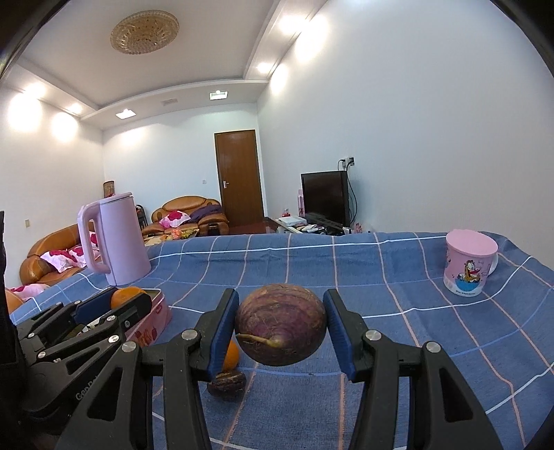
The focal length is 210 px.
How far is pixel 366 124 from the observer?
127.1cm

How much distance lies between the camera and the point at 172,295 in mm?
355

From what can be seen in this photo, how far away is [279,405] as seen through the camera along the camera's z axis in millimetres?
145

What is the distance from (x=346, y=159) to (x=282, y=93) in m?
1.775

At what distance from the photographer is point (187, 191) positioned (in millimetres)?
3908

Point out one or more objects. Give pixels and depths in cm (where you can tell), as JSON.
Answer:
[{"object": "pink lidded cup", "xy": [469, 263]}, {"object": "tin", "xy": [156, 322], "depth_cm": 24.4}, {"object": "small dark fruit", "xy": [227, 381], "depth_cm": 14.7}, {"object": "round purple-brown fruit", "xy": [280, 325], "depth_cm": 8.7}]

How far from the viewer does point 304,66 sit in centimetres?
178.9

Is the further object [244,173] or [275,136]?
[244,173]

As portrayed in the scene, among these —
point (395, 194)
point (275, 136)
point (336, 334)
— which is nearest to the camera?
point (336, 334)

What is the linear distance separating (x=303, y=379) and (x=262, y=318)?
0.437 feet

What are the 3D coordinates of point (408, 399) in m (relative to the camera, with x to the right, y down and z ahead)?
(0.112, 0.140, 0.119)

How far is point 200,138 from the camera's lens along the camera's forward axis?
3.783m

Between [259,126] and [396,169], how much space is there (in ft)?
11.723

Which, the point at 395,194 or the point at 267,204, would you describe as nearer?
the point at 395,194

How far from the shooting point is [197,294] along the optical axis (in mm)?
356

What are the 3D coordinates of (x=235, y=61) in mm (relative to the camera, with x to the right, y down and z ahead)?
(-660, -2678, 2350)

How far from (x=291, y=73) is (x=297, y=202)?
178.6 centimetres

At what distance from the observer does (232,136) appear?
3.980 metres
